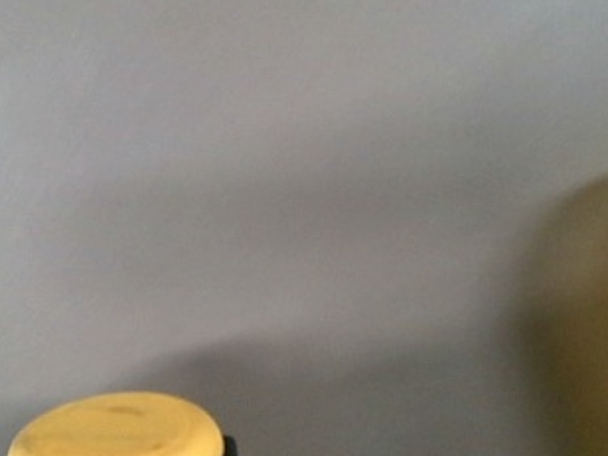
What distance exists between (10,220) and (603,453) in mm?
177

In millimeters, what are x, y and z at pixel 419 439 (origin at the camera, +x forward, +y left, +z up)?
(223, -31, -59)

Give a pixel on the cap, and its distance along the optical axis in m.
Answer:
(115, 449), 0.136 m

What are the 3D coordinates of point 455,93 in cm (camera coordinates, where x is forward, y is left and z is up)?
(21.5, -4.0, 3.7)

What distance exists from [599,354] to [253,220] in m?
0.103

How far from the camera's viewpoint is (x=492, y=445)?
0.739 feet

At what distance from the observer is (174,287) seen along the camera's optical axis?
0.210m

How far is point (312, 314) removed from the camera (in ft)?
0.708

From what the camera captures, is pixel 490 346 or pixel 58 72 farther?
pixel 490 346

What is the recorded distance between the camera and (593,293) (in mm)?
225

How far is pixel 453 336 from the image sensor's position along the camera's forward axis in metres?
0.221

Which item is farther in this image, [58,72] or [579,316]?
[579,316]

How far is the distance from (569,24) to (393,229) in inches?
2.87

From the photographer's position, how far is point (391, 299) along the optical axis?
0.218 meters

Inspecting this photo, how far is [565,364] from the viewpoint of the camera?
22.6cm

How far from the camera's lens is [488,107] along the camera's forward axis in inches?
8.54

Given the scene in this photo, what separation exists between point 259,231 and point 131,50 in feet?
0.200
